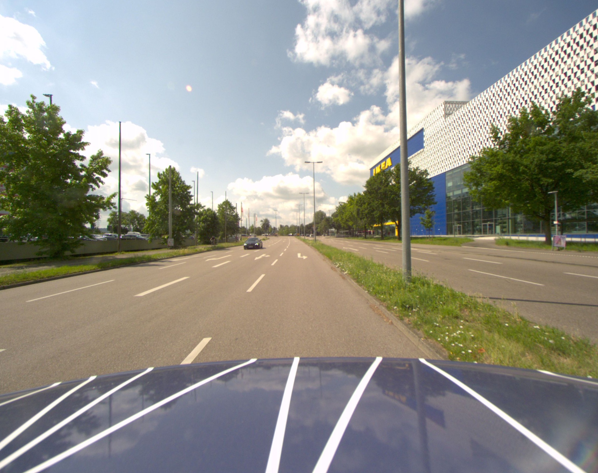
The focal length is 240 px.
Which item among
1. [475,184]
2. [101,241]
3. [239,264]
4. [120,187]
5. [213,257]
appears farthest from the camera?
[475,184]

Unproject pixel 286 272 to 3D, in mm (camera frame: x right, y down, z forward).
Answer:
(-575, 1590, 10956)

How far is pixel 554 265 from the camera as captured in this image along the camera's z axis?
42.8 feet

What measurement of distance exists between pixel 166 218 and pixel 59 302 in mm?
26136

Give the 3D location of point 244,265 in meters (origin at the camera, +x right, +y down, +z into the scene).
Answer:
(-3.05, 1.63, 13.57)

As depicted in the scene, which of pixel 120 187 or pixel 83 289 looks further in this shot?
pixel 120 187

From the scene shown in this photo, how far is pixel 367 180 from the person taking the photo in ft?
180

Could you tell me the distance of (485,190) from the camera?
89.0 feet

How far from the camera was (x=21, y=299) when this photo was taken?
279 inches

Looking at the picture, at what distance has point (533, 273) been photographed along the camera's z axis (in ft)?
34.0

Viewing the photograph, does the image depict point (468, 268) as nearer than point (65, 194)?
Yes

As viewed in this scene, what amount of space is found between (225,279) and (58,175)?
15619 millimetres

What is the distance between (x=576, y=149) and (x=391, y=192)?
2422 centimetres

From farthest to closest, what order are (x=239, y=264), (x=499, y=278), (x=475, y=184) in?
(x=475, y=184) → (x=239, y=264) → (x=499, y=278)

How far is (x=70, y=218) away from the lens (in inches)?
623

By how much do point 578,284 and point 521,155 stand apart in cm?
2302

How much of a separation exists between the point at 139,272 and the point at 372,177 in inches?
1818

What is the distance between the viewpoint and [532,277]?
9278mm

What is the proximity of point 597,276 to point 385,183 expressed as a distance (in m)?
38.0

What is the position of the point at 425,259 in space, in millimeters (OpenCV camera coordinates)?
(7900, 1427, 15330)

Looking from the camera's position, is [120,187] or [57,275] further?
[120,187]

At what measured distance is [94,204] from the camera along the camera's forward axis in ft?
54.7

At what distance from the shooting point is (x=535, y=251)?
19796 millimetres
